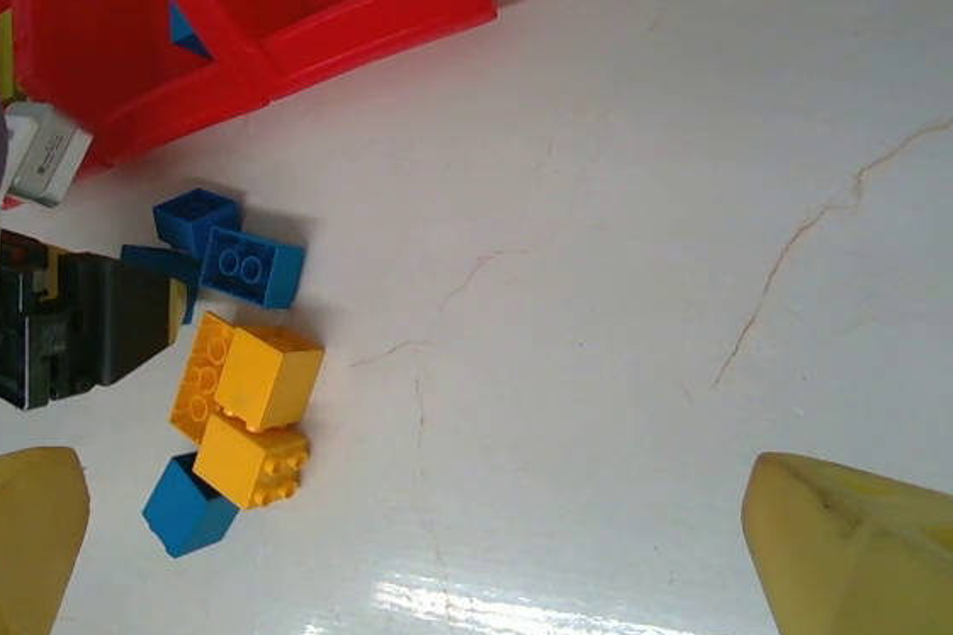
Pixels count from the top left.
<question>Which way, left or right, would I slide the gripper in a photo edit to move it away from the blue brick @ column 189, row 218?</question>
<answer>right</answer>
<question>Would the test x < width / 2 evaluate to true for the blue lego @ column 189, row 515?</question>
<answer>yes</answer>
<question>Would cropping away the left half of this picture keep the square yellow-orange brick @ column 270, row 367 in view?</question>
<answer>no</answer>
